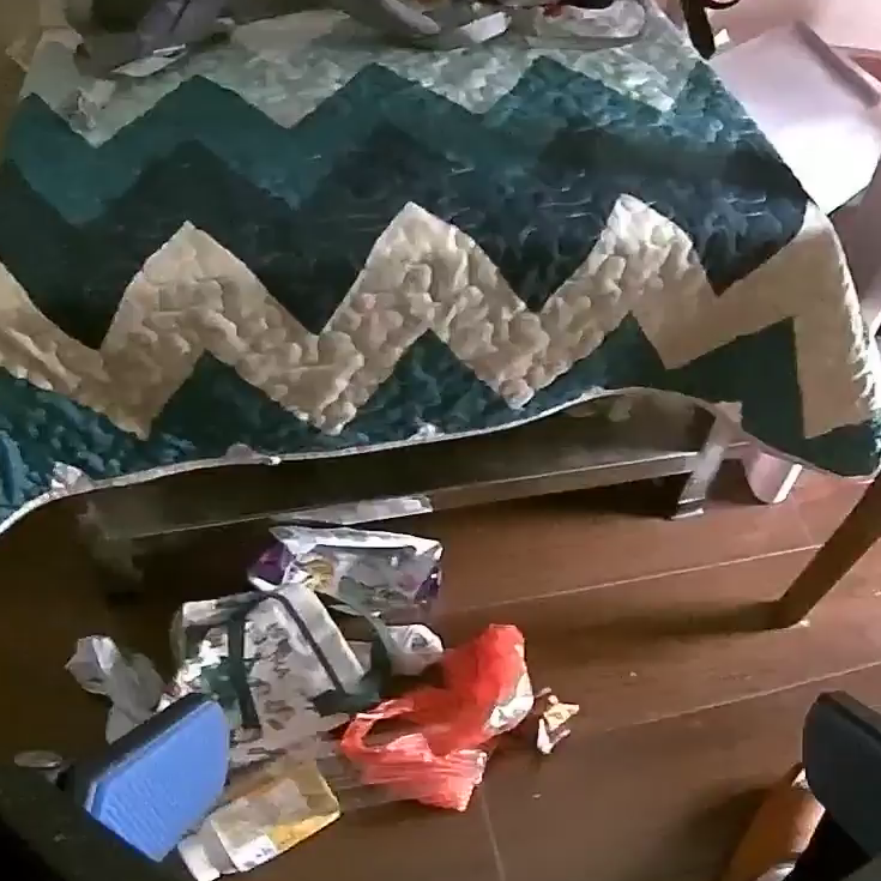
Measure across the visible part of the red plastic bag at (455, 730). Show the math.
Actual span ≈ 14.5 cm
Opposite edges: (378, 785), (527, 680)
Apparent span = sqrt((527 - 378)^2 + (785 - 680)^2) = 182 px
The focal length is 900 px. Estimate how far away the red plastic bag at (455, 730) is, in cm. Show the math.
Depth = focal length * actual span / apparent span = 900 * 14.5 / 182 = 71.7 cm
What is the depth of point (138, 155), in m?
0.559
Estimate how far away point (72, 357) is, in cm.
50.5
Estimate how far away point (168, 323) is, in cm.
50.4
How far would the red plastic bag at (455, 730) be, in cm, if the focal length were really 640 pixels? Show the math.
Depth = focal length * actual span / apparent span = 640 * 14.5 / 182 = 51.0 cm
